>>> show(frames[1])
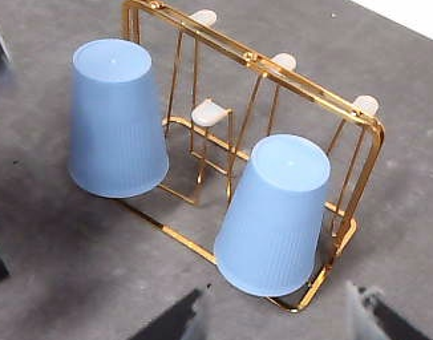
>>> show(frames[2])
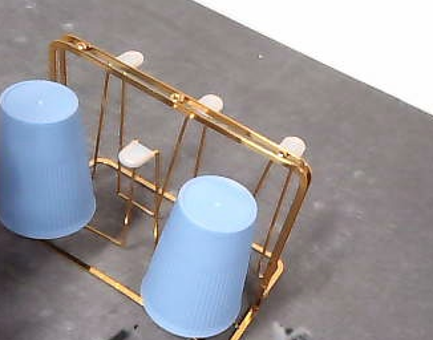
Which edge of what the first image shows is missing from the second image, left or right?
Left

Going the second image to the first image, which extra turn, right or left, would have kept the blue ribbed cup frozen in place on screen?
Right

